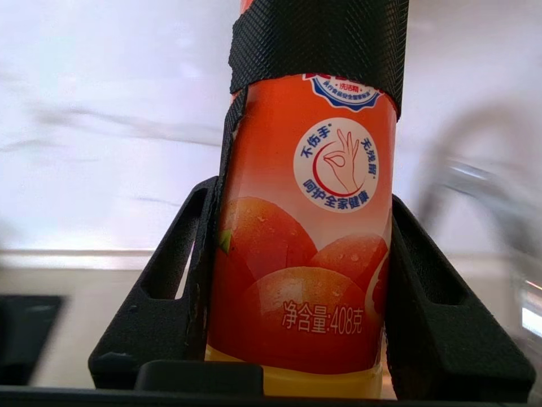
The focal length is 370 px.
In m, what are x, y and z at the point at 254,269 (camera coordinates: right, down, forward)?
(-0.004, 0.017, 0.094)

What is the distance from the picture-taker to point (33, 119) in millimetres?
346

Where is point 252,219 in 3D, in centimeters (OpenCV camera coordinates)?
(-0.5, 0.4, 9.6)

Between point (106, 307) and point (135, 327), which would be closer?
point (135, 327)

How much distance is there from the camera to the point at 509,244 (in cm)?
51.3

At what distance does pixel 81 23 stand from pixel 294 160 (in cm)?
25.7

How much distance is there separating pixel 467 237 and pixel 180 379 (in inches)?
20.42

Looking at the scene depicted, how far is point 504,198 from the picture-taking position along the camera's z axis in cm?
43.8

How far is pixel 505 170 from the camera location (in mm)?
401

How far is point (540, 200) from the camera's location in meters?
0.438

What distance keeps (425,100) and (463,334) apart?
0.289 meters

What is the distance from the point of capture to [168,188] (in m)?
0.439

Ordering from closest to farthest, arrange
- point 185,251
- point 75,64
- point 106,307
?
point 185,251, point 75,64, point 106,307

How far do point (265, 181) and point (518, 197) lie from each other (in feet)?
1.461

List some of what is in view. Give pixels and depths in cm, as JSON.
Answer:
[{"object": "orange bottle", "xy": [304, 238], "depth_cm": 9.2}]

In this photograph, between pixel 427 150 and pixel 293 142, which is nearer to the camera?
pixel 293 142

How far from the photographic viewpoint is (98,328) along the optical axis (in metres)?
0.546

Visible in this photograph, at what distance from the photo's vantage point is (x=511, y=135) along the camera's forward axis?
1.176ft
